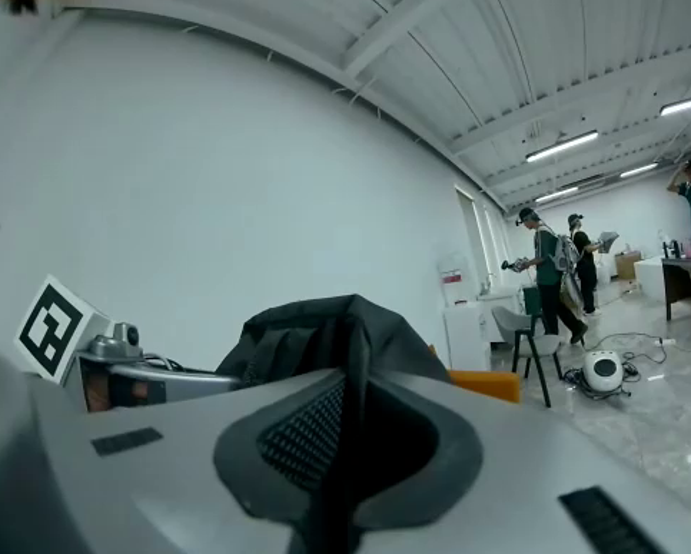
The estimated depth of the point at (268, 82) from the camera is 100cm.
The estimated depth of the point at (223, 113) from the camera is 82cm.
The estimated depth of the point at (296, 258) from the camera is 99cm.
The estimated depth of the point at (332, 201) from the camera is 119cm.
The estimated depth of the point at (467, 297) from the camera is 163cm.
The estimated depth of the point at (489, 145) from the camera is 242cm.
